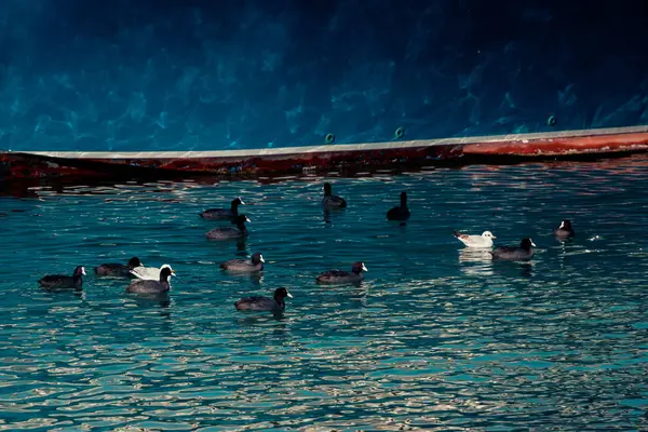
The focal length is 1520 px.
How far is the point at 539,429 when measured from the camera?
64.0 feet

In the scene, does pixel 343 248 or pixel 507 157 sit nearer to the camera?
pixel 343 248

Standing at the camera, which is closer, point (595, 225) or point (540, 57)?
point (595, 225)

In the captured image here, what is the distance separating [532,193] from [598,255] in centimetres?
1104

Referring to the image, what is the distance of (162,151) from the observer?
1923 inches

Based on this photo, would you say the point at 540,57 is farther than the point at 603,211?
Yes

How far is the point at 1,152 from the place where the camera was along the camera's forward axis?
48.4 meters

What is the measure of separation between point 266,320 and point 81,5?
2443cm

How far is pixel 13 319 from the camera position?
88.2ft

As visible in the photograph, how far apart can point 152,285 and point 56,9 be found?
856 inches

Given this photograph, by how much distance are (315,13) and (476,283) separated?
2147 cm

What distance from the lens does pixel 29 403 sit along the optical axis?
2106 centimetres

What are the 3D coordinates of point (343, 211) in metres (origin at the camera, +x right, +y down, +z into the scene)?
(0.54, -0.13, 41.34)

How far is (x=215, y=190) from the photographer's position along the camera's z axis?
46.4m

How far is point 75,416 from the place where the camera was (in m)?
20.3

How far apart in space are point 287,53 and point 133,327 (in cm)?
2487

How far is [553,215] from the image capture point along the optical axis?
3988 centimetres

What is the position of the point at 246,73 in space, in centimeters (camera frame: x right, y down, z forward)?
(-252, -464, 4959)

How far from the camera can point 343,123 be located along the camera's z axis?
50.2 metres

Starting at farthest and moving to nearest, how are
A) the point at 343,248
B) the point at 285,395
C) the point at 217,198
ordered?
1. the point at 217,198
2. the point at 343,248
3. the point at 285,395

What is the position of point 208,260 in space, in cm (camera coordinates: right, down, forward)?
(-256, 100, 3375)

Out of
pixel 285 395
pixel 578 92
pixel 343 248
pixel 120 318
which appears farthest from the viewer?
pixel 578 92

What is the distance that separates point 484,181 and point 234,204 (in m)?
10.2
